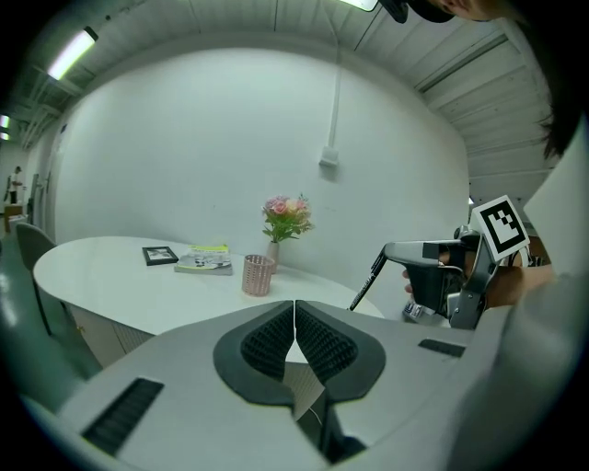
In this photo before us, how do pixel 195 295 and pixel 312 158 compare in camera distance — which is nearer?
pixel 195 295

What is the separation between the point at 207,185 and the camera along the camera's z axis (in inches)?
24.54

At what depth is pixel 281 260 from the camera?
2.367 ft

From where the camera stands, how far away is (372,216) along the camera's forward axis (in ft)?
2.501

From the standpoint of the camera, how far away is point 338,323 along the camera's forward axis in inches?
2.84

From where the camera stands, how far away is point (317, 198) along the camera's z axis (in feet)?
2.316

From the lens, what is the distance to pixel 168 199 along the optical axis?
1.964ft

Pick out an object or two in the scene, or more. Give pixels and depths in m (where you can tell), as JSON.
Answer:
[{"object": "marker", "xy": [367, 288]}, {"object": "pen holder", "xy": [259, 275], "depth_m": 0.370}]

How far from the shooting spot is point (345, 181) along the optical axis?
71.4cm

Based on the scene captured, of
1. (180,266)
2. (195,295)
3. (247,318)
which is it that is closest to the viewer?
(247,318)

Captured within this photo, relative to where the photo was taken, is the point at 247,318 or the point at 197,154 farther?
the point at 197,154

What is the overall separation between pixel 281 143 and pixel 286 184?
0.744 feet

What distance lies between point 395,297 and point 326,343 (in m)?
1.191

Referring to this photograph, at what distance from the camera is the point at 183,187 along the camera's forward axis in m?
0.604

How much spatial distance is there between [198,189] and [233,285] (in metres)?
0.549

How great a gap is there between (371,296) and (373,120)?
1193 mm

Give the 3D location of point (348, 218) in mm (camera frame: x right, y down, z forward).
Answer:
(298, -91, 743)

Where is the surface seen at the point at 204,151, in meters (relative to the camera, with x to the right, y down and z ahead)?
(-0.475, -0.443, 0.594)
